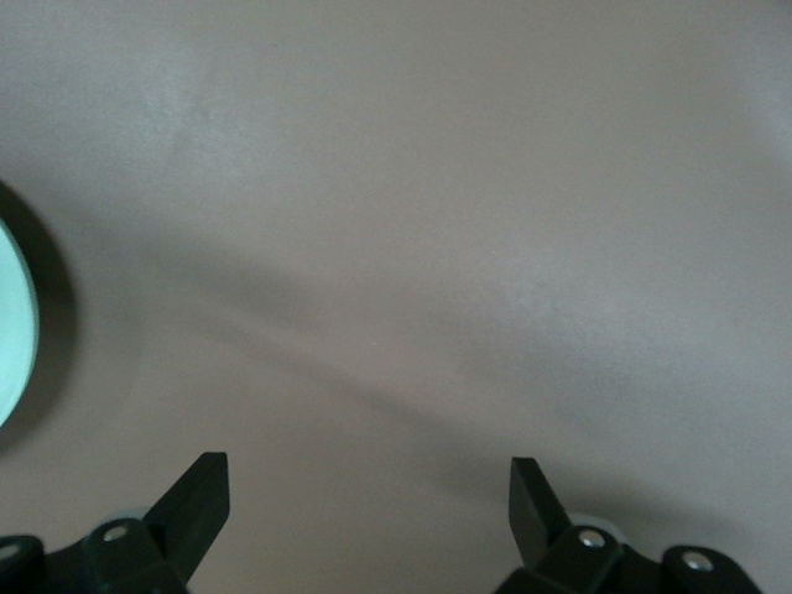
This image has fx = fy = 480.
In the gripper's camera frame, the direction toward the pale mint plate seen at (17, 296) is up.
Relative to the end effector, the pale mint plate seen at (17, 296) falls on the left.
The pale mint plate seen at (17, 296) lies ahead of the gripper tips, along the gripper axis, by 10.2 cm.
